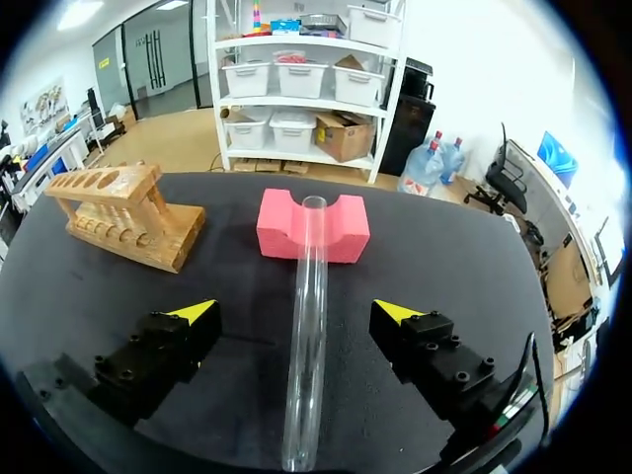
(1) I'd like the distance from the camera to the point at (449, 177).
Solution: Roughly 154 centimetres from the viewpoint.
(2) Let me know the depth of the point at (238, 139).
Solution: 136 centimetres from the camera.
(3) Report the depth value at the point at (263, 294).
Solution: Roughly 15 centimetres.
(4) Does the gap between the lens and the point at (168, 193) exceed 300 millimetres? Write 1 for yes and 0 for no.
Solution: 0
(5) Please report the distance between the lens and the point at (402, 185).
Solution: Depth: 141 centimetres.
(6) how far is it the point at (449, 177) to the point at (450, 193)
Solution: It comes to 15 centimetres.
